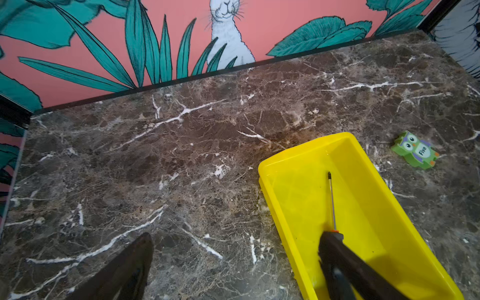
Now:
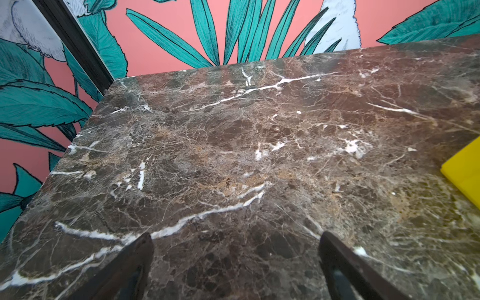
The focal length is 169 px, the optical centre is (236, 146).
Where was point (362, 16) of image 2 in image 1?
[249, 40]
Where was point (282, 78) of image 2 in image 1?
[184, 108]
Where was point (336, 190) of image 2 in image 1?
[203, 203]
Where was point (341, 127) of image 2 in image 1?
[216, 154]
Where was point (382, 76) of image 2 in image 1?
[254, 103]
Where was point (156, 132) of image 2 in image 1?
[85, 175]
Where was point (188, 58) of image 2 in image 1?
[102, 85]
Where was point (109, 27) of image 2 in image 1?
[4, 72]
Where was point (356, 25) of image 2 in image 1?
[246, 46]
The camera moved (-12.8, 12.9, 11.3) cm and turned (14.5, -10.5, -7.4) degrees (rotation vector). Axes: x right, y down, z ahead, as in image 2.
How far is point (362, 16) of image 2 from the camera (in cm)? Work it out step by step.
Same point in image 1: (249, 40)
Lens distortion: small, but non-square pixels can throw off triangulation
Estimated depth: about 35.8 cm
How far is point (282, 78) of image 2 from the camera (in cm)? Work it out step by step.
Same point in image 1: (184, 108)
Lens distortion: small
Without the rotation = (184, 108) rotated by (-14.5, 10.5, 7.4) degrees = (220, 148)
Disparity in y = 148 - 78 = 70 px
Pixels from centre = 148 - 146 = 2 px
Depth = (focal length * move down - pixels from centre * move ahead) / disparity = (169 * 12.9 - 2 * 11.3) / 70 = (2180.1 - 22.6) / 70 = 2157.5 / 70 = 30.8 cm
